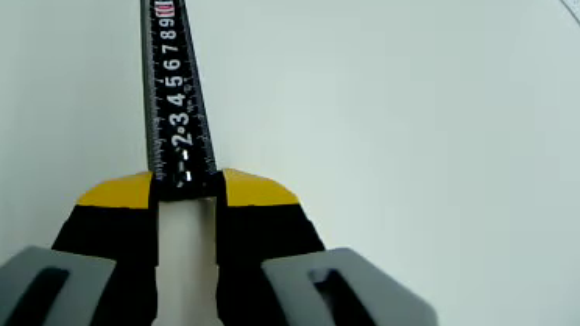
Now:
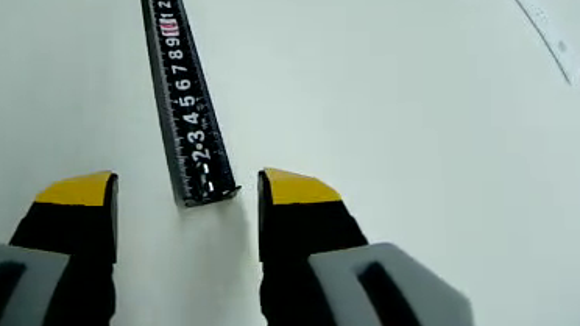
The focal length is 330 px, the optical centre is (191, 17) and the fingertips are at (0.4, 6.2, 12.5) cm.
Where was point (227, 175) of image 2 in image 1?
[209, 164]
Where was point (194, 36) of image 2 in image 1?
[189, 16]
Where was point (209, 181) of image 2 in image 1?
[187, 170]
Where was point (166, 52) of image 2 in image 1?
[157, 32]
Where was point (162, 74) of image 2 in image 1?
[150, 54]
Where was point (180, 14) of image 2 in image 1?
out of view
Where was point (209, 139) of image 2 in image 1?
[193, 123]
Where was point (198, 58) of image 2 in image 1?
[191, 38]
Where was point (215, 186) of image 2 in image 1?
[194, 175]
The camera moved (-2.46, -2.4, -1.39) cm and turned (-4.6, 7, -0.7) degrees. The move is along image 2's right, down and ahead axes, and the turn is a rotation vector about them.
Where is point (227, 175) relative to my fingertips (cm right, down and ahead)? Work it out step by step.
Match in image 1: (209, 164)
Lens distortion: significant, but it mostly cancels in the depth
Corrected for the turn = (209, 164) rotated by (4.6, -7, 0.7) degrees = (167, 133)
Parallax in x = 167 − 227 = -60 px
Pixels from centre = 167 − 191 = -24 px
Depth = (focal length × move right − pixels from centre × move ahead) ÷ parallax = (330 × (-2.46) − (-24) × (-1.39)) ÷ (-60) = (-811.8 − 33.36) ÷ (-60) = -845.16 ÷ (-60) = 14.1 cm
Right of the camera ≈ 1.7 cm
Down from the camera ≈ 7.4 cm
Offset = (right, down, depth) − fingertips = (1.7, 7.4, 14.1) − (0.4, 6.2, 12.5) = (1.3, 1.2, 1.6) cm
Would closing now pinch that exact spot? no
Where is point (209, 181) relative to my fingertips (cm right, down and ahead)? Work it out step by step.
Match in image 1: (187, 170)
Lens distortion: significant, but it mostly cancels in the depth
Corrected for the turn = (187, 170) rotated by (4.6, -7, 0.7) degrees = (146, 140)
Parallax in x = 146 − 209 = -63 px
Pixels from centre = 146 − 191 = -45 px
Depth = (focal length × move right − pixels from centre × move ahead) ÷ parallax = (330 × (-2.46) − (-45) × (-1.39)) ÷ (-63) = (-811.8 − 62.55) ÷ (-63) = -874.35 ÷ (-63) = 13.9 cm
Right of the camera ≈ 0.8 cm
Down from the camera ≈ 7.6 cm
Offset = (right, down, depth) − fingertips = (0.8, 7.6, 13.9) − (0.4, 6.2, 12.5) = (0.4, 1.4, 1.4) cm
Would closing now pinch that exact spot? maybe
